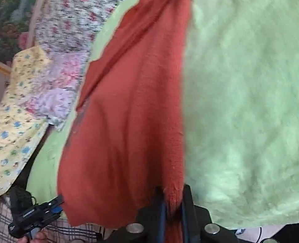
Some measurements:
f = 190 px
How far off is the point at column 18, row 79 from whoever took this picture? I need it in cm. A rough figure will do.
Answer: 85 cm
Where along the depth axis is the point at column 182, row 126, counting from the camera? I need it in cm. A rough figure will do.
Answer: 10 cm
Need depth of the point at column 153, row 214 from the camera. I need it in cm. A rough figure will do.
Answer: 8 cm
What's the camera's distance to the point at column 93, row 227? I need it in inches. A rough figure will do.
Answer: 11 in
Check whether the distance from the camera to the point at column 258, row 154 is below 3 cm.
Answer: no
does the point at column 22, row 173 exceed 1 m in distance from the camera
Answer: no
